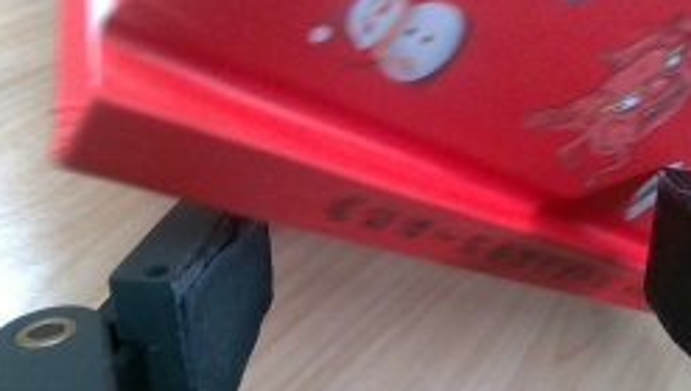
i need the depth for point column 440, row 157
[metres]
0.101 m.
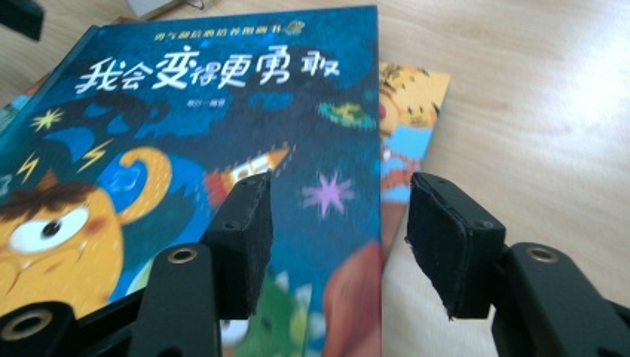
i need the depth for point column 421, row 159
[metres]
0.151 m.
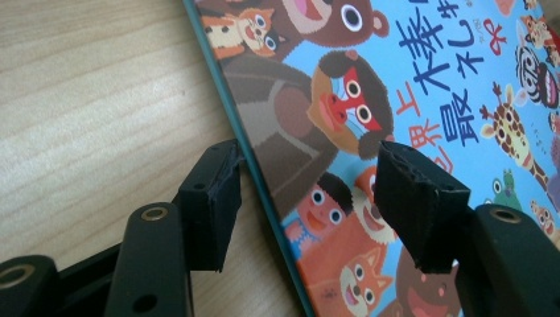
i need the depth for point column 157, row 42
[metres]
0.105 m.
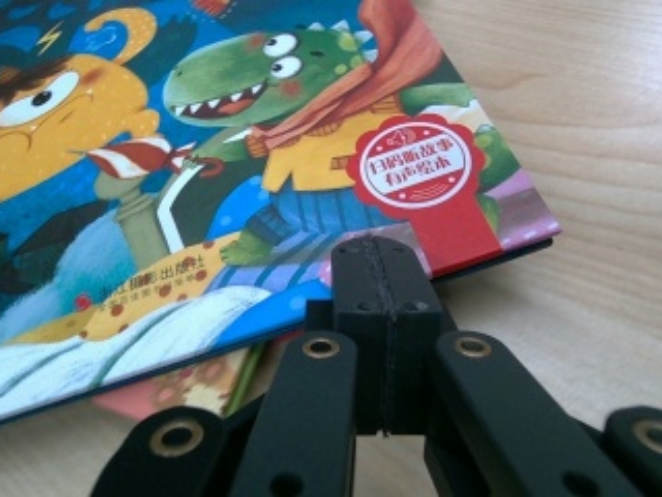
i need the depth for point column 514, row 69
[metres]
0.175 m.
